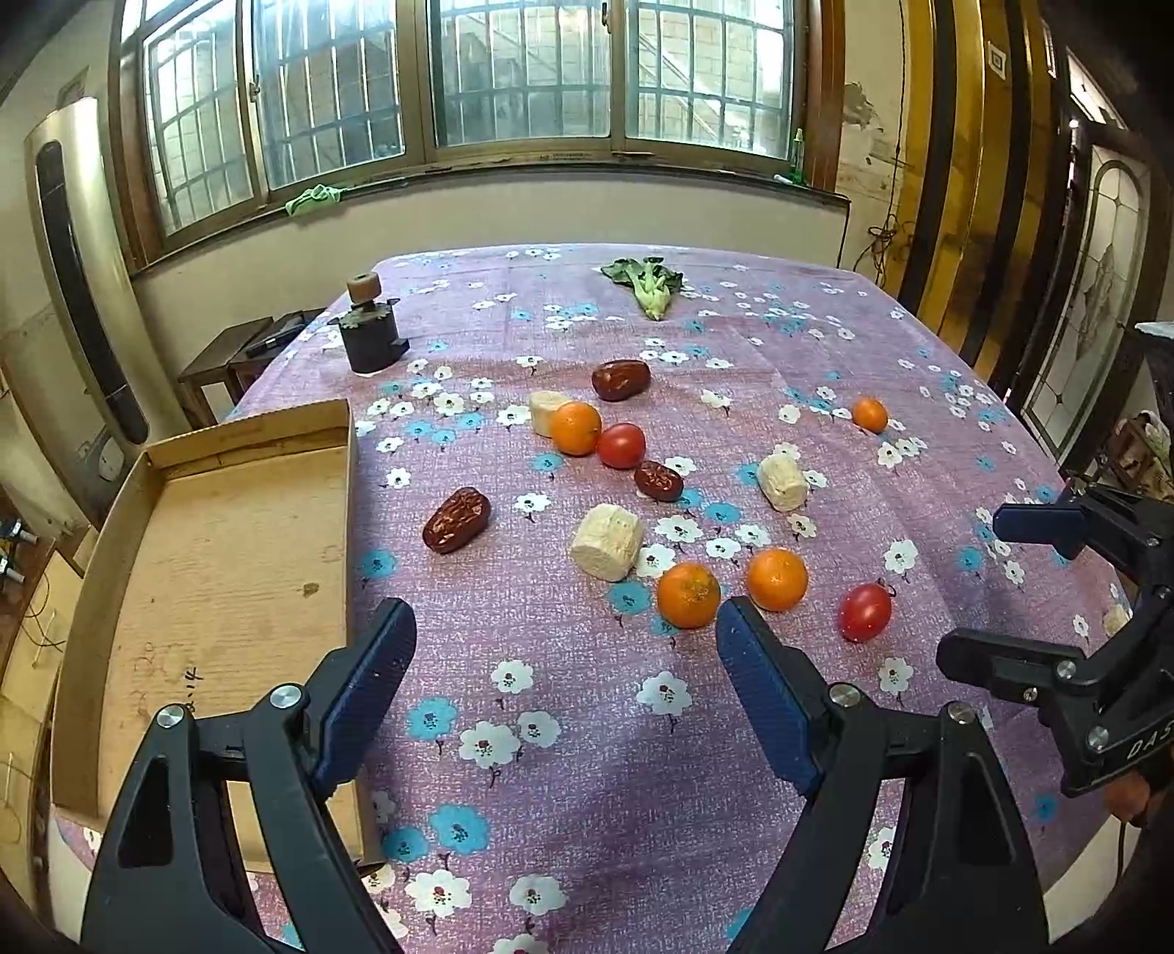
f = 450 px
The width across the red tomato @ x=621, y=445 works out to 3.2 cm.
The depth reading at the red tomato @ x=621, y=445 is 29.1 cm.
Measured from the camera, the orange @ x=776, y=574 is 21.0 cm away.
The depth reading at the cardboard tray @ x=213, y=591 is 21.5 cm.
